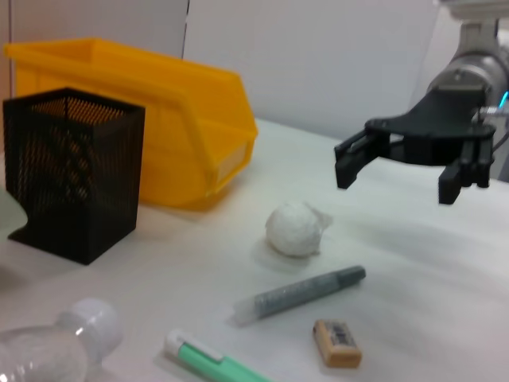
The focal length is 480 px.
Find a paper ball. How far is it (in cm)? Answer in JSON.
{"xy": [295, 229], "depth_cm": 40.7}
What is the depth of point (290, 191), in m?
0.571
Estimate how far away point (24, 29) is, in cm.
50.6
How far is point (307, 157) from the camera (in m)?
0.700
